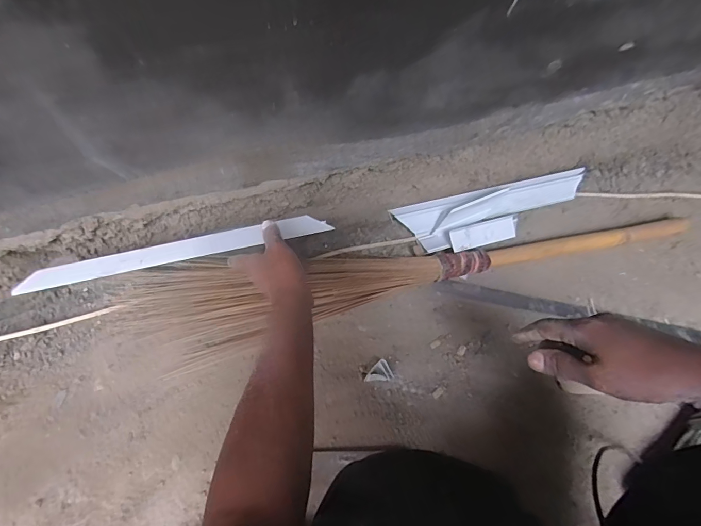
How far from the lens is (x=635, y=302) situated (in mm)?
804

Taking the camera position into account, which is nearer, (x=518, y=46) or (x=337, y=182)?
(x=518, y=46)

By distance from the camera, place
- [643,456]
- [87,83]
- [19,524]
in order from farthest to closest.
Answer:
[643,456]
[19,524]
[87,83]

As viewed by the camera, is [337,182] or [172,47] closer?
[172,47]

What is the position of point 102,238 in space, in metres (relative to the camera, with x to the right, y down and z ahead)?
(-0.386, -0.038, 0.583)

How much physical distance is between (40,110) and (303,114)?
0.278 m

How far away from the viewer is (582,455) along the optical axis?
0.687 m

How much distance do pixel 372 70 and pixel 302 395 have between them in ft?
1.241

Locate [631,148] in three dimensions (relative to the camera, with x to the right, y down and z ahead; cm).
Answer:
(58.4, -24.1, 89.4)

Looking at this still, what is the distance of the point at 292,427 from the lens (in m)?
0.382

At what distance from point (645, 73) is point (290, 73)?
1.932ft

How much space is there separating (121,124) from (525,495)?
2.519ft

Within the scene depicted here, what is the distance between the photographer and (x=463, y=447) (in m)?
0.667

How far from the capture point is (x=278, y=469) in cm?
34.7

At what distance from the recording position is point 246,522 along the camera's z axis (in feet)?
0.995

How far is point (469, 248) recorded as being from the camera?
0.760 metres

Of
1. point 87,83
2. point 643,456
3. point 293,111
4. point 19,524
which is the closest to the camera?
point 87,83

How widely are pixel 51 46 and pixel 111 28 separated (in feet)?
0.171

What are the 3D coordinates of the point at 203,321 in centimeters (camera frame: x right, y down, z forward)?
(-25.9, 10.2, 67.4)

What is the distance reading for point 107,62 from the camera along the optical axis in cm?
34.6

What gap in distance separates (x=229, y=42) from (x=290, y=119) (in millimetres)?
126

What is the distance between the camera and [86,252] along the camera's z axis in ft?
1.995

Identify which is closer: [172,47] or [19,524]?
[172,47]
